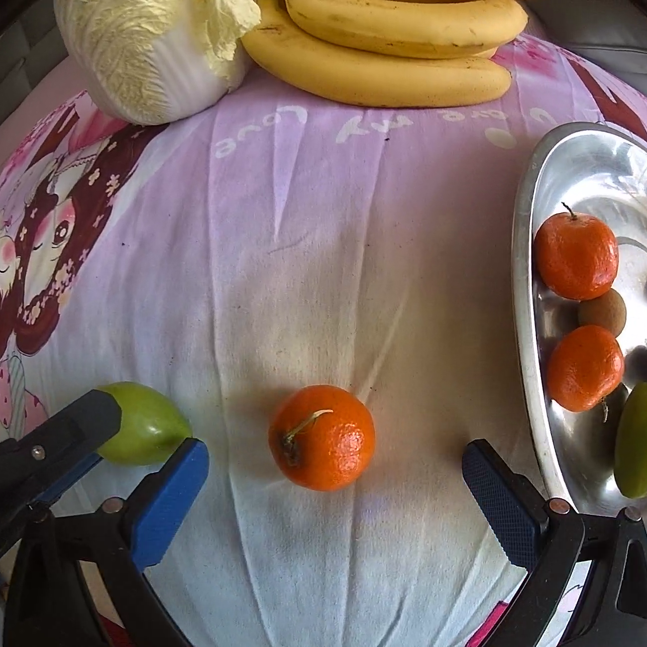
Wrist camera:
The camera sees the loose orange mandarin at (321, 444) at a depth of 9.1 centimetres.
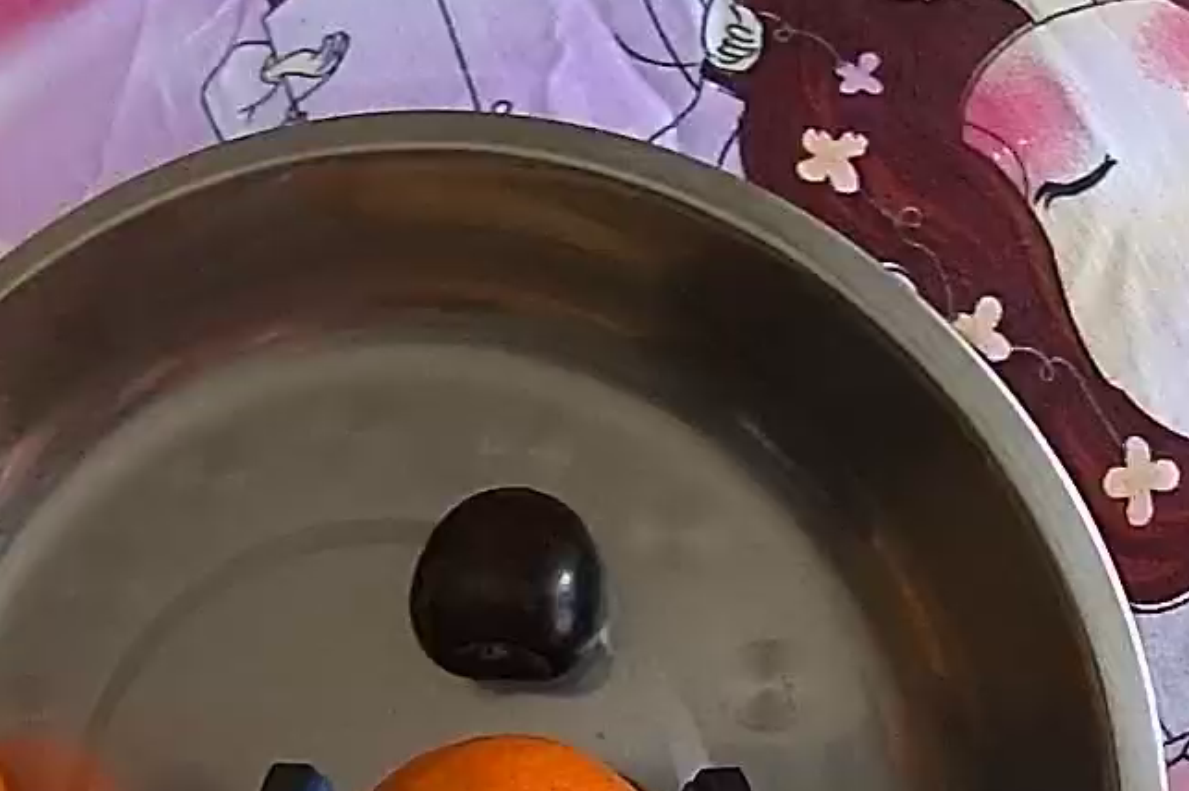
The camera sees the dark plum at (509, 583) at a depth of 16.2 centimetres.
